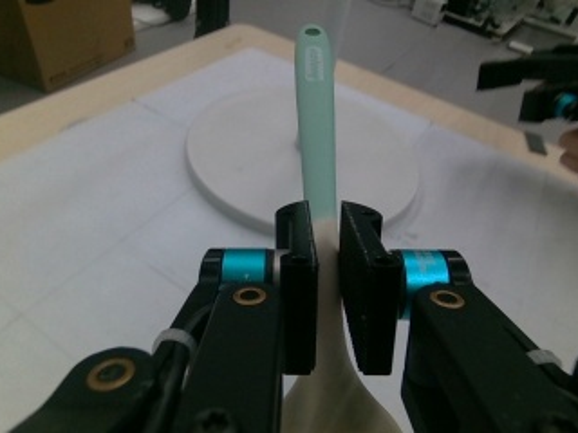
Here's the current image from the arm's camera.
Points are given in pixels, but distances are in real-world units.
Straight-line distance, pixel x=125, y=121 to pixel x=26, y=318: 20.3 cm.
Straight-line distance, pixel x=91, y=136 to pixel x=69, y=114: 6.3 cm.
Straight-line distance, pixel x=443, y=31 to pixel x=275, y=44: 241.6 cm.
